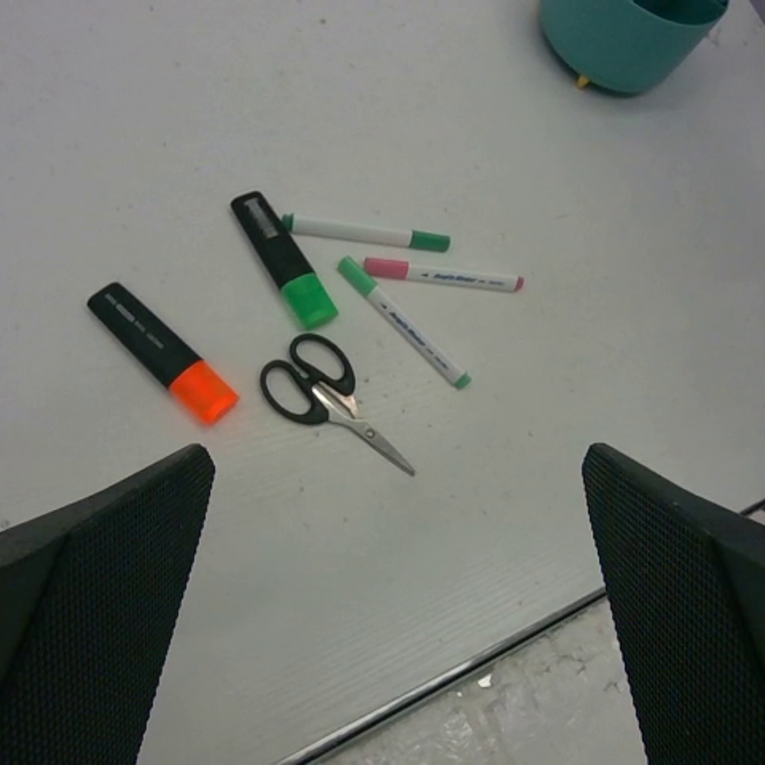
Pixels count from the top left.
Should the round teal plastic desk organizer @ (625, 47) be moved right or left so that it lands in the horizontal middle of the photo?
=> Left
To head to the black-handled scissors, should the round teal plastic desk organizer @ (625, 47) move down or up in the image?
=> Down
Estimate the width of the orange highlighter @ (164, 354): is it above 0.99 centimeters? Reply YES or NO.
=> YES
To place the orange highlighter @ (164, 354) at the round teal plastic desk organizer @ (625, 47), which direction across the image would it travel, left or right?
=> Right
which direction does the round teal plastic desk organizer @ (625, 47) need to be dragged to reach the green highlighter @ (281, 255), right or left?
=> Left
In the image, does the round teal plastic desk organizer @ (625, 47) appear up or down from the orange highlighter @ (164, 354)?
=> Up
